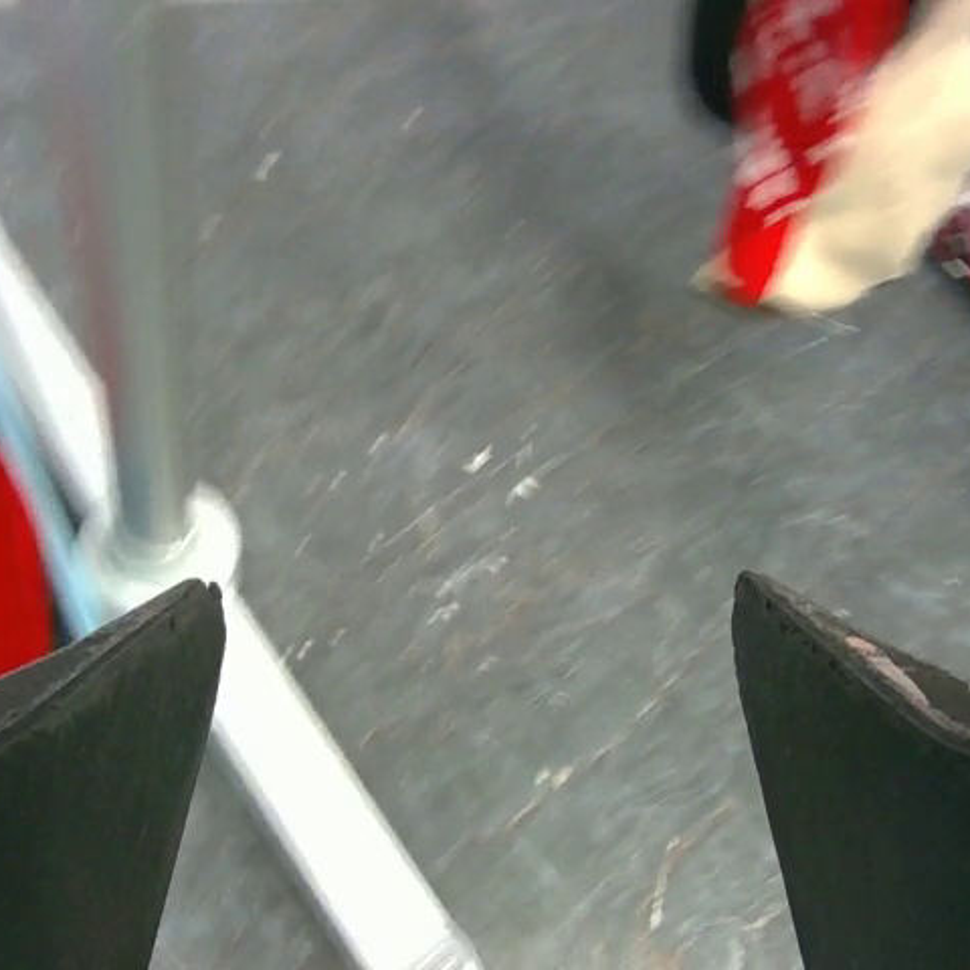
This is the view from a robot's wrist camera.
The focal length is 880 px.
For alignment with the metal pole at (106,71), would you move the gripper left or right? left
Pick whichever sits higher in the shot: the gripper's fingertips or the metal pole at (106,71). the metal pole at (106,71)
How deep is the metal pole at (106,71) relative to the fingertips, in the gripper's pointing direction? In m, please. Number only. 0.072
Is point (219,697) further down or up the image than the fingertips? down
